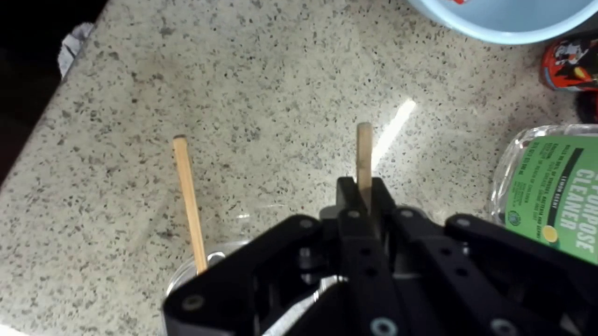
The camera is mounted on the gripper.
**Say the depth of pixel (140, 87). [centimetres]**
Estimated at 25.4 cm.

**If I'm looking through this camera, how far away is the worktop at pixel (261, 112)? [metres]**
Depth: 0.271 m.

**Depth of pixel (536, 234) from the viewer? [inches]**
Close to 10.6 in.

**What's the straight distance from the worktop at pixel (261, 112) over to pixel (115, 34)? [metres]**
That's roughly 0.117 m.

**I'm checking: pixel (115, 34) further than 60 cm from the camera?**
no

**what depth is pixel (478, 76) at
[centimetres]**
About 29.4 cm.

